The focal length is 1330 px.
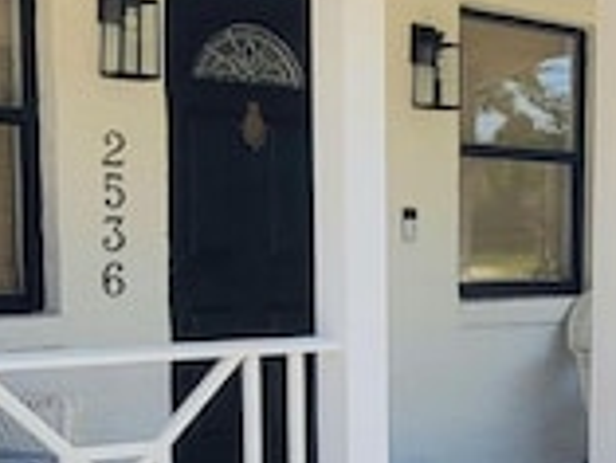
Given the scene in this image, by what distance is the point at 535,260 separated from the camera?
640 cm

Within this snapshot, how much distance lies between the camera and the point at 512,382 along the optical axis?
20.4ft

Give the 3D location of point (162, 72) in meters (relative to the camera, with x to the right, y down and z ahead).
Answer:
(-0.50, -0.58, 5.24)

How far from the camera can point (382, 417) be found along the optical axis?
4032 mm

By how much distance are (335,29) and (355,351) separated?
92cm

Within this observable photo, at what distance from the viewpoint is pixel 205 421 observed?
219 inches

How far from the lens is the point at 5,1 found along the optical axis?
500cm

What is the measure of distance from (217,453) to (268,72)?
1.56 metres

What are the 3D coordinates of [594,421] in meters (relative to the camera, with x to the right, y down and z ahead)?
(1.03, 0.69, 4.74)

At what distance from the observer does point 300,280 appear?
5694 millimetres

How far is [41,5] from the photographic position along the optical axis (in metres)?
5.00

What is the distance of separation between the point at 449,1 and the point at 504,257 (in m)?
1.22

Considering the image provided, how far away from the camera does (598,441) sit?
4.70 metres

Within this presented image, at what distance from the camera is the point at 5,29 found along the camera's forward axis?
500 centimetres

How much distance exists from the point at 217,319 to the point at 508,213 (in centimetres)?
156

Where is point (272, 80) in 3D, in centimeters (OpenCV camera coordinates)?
(-12, -61, 561)
